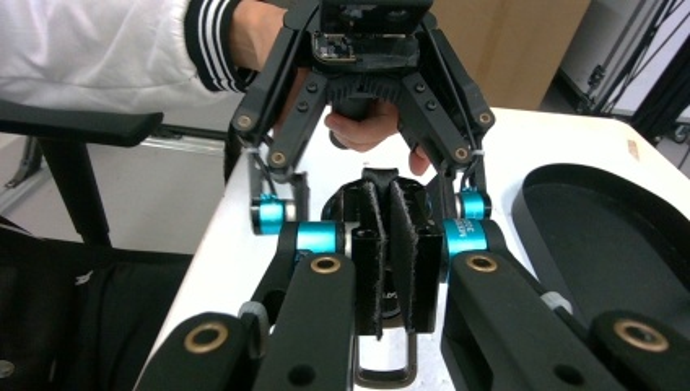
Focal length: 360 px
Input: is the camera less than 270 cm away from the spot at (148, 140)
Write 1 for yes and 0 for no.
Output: 1
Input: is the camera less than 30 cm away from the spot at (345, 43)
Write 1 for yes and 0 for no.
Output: 1
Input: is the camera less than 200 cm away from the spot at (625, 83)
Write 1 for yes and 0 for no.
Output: 1
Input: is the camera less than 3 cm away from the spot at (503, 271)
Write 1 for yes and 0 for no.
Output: 0
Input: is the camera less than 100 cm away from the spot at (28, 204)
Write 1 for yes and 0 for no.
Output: 0
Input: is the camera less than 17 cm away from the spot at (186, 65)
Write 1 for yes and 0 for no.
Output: 0
